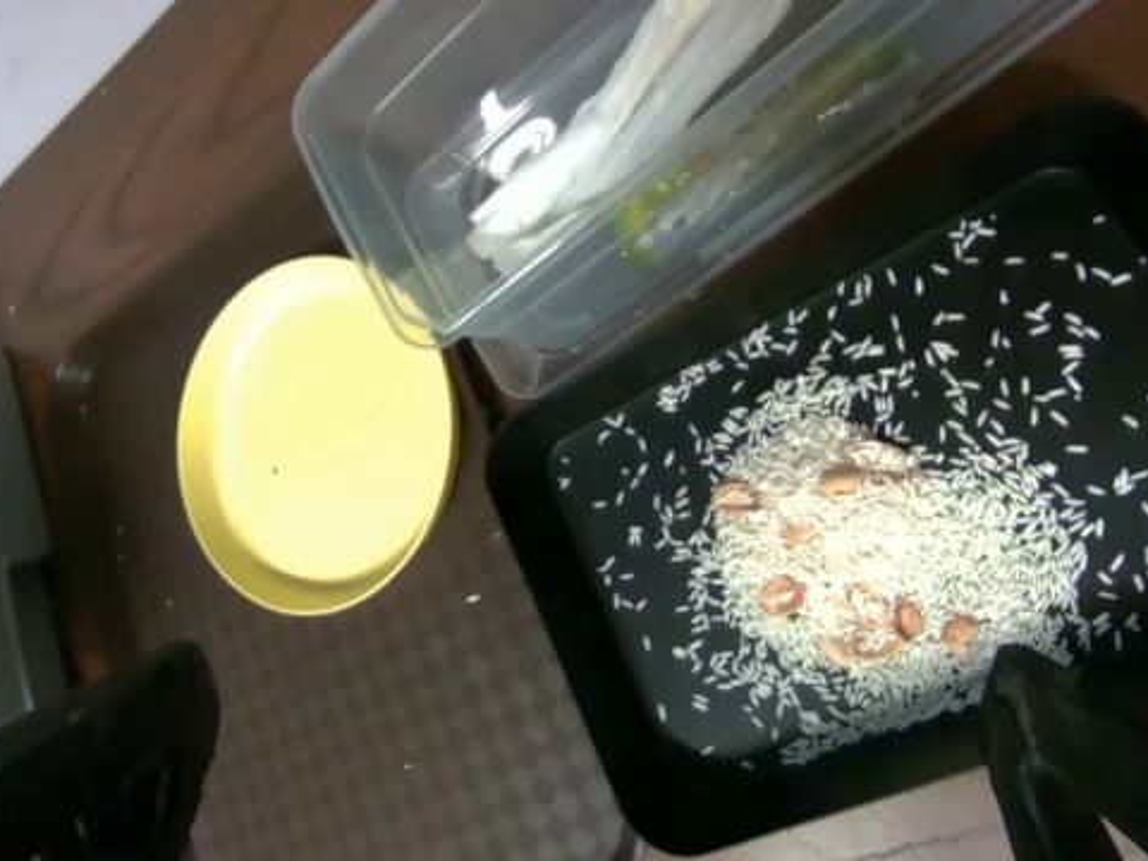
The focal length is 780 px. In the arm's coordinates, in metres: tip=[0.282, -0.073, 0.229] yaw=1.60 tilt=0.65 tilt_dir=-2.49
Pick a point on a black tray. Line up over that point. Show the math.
Black tray: pixel (1087, 156)
Where the gripper would land: (832, 562)
Offset right in the image ~ 0.092 m
Offset up in the image ~ 0.145 m
Image right, in the arm's axes = (cos(yaw), sin(yaw)) = (cos(1.60), sin(1.60)) = (-0.029, 1.000)
Image up, in the arm's axes = (-sin(yaw), cos(yaw)) = (-1.000, -0.029)
Move = offset right * image right + offset up * image up = 0.092 * (-0.029, 1.000) + 0.145 * (-1.000, -0.029) = (-0.148, 0.088) m
New position = tip + move = (0.282, -0.073) + (-0.148, 0.088) = (0.134, 0.015) m
Distance to move = sqrt((-0.148)**2 + 0.088**2) = 0.172 m
Lined up before moving (within 0.02 m)? 0.172 >= 0.02, so no
